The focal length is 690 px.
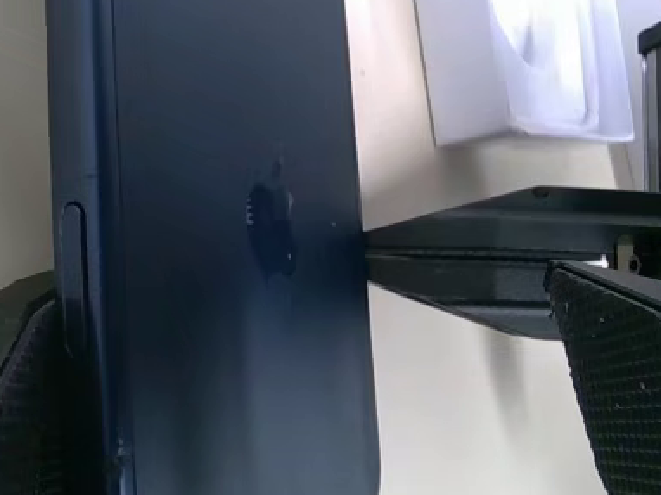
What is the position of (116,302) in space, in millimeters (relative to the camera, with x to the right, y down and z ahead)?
(-26, 7, 80)

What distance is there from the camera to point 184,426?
3.55 inches

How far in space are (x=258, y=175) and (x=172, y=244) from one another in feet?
0.090

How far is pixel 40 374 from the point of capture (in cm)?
7.4

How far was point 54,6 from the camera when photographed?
82 mm

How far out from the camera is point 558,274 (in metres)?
0.102

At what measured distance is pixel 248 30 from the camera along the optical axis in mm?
114

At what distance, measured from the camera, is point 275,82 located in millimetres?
122

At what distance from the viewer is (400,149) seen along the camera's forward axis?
174 mm

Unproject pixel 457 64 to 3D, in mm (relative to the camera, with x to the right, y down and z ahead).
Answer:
(34, -49, 183)

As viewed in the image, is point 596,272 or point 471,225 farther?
point 471,225

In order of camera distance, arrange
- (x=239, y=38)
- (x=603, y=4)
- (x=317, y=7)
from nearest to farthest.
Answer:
(x=239, y=38) < (x=317, y=7) < (x=603, y=4)

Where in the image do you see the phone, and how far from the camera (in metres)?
(218, 201), 0.101 metres

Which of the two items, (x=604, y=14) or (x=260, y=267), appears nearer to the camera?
(x=260, y=267)

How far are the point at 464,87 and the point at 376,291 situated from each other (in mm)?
63

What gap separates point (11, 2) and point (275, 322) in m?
0.064

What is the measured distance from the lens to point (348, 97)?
14.7 cm

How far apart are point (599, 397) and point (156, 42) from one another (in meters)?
0.074
